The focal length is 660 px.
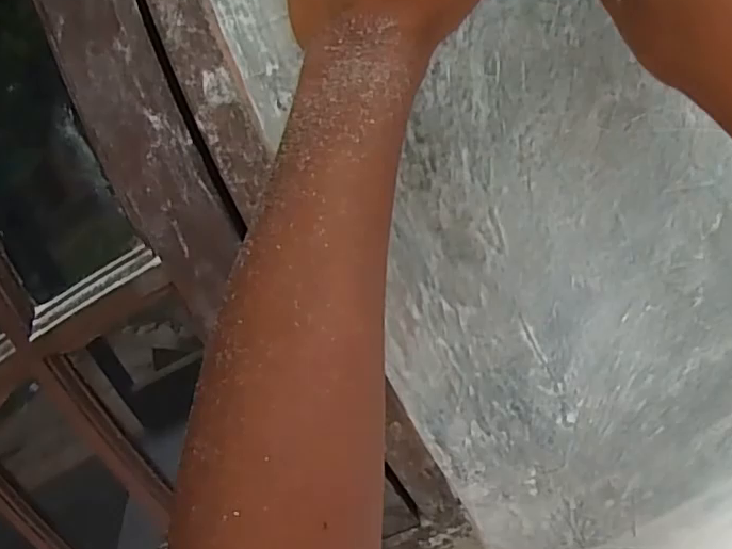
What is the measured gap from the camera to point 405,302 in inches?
14.76

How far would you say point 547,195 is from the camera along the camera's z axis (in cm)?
34.9

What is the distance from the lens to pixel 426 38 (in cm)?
27.0

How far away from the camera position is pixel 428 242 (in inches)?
14.14

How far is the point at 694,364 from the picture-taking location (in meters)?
0.41

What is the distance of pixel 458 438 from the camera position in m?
0.43

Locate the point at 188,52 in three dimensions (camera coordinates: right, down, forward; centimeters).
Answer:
(-10.4, -11.7, 33.5)

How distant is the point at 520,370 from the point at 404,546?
0.21m

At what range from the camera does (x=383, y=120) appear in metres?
0.25

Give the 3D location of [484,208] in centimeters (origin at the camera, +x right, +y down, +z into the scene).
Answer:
(6.4, -3.6, 35.2)

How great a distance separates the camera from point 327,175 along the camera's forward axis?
23.2 centimetres

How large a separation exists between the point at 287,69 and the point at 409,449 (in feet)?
0.92

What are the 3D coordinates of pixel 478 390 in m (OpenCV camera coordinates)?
(0.071, 0.073, 0.407)

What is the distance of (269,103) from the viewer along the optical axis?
0.32 metres
